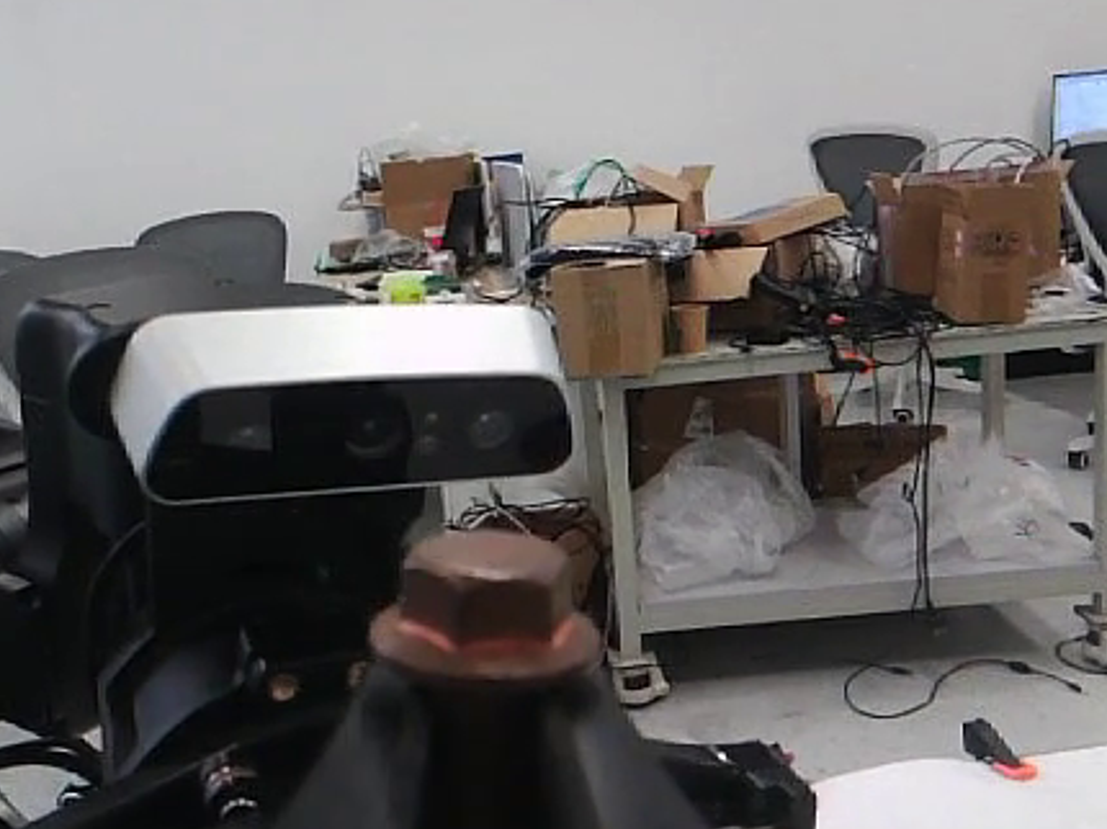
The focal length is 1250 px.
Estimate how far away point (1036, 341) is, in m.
2.14
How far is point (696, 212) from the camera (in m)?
2.63
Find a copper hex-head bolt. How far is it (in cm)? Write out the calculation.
Pixel: (482, 616)
Edge pixels: (400, 599), (580, 613)
Size in the image = √((580 - 400)² + (613 - 599)²) = 181 px
Physical size ≈ 1.6 cm
Depth = focal length · physical size / size in the image = 1250 · 1.6 / 181 = 11.0 cm
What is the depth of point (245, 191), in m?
3.54
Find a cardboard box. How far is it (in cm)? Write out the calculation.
Pixel: (608, 302)
Edge pixels: (607, 264), (613, 374)
Size in the image = √((613 - 607)² + (374 - 264)²) = 110 px
Physical size ≈ 18.5 cm
Depth = focal length · physical size / size in the image = 1250 · 18.5 / 110 = 210.2 cm
